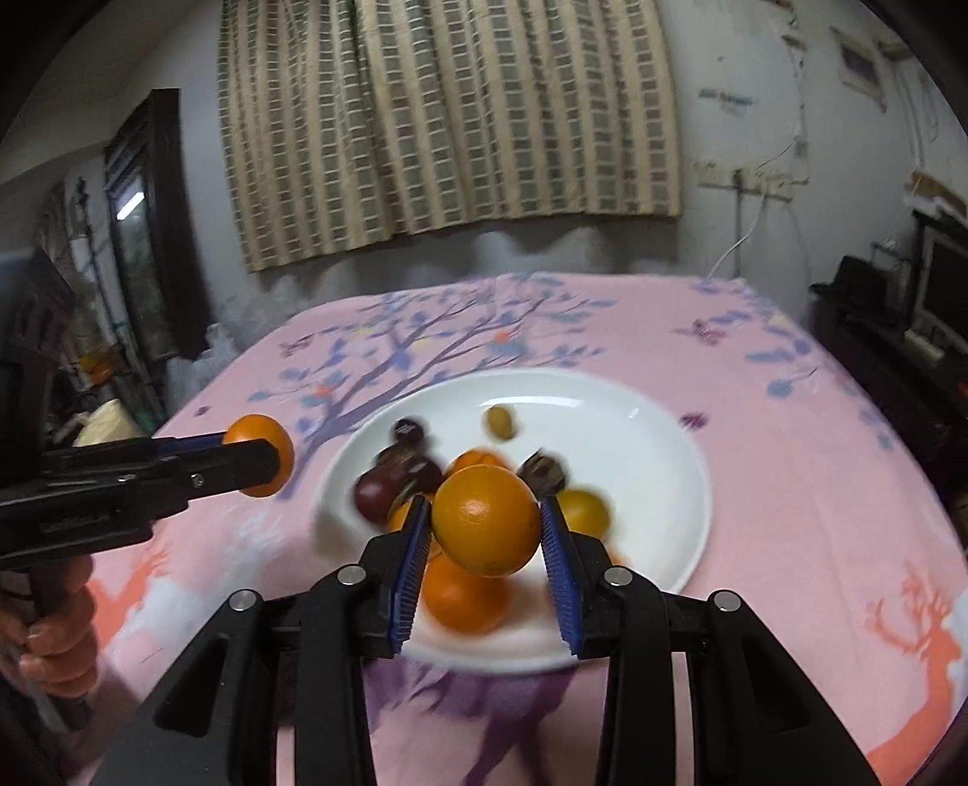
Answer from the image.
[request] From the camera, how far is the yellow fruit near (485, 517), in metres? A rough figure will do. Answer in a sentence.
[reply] The yellow fruit near (485, 517) has a depth from the camera of 0.11 m.
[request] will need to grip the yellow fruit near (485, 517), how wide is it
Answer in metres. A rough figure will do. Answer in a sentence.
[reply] The yellow fruit near (485, 517) is approximately 0.03 m in width.
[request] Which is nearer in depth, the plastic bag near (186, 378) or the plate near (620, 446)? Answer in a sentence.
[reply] Weighing the plastic bag near (186, 378) against the plate near (620, 446) for camera distance, the nearer is the plate.
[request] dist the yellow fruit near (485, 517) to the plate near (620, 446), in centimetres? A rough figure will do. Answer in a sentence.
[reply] The distance of the yellow fruit near (485, 517) from the plate near (620, 446) is about 19 cm.
